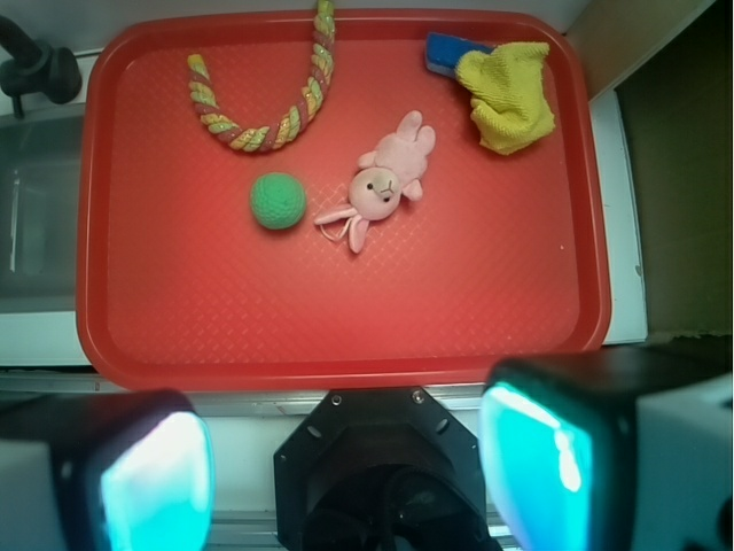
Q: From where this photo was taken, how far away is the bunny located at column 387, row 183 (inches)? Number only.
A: 10.4
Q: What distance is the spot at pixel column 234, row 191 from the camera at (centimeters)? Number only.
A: 29.3
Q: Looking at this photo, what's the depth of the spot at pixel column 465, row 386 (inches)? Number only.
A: 11.0
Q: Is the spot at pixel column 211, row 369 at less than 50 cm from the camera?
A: Yes
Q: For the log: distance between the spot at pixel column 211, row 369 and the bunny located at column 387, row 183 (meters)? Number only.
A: 0.185
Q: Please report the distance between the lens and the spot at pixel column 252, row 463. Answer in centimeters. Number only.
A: 28.1
